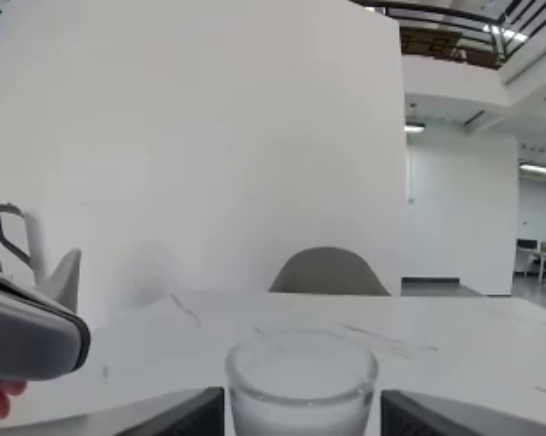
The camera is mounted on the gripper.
The cup @ x=299, y=413 from the grey chair @ x=329, y=274, distance?

roughly 74 centimetres

Pixel x=267, y=60 from pixel x=504, y=394, distance?

roughly 162 centimetres

Pixel x=46, y=262 from pixel x=103, y=339, distance?

roughly 207 centimetres

Pixel x=359, y=101 from pixel x=529, y=249, distance?

roughly 508 centimetres

